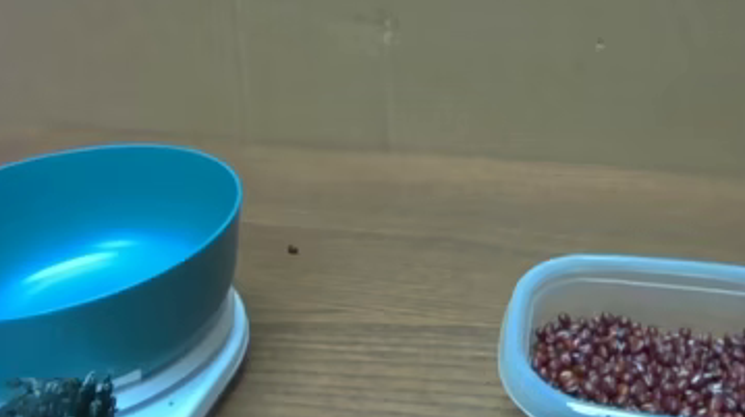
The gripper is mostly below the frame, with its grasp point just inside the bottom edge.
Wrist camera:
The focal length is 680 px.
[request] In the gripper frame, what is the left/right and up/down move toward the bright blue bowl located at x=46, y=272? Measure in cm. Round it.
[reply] Left by 23 cm, down by 14 cm.
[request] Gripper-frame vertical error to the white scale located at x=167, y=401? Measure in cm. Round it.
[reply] Down by 16 cm.
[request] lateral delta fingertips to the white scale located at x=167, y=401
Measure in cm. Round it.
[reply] Left by 13 cm.
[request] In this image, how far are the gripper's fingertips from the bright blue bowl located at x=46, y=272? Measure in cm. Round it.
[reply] 36 cm.
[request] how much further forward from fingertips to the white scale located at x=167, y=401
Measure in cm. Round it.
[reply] 17 cm.
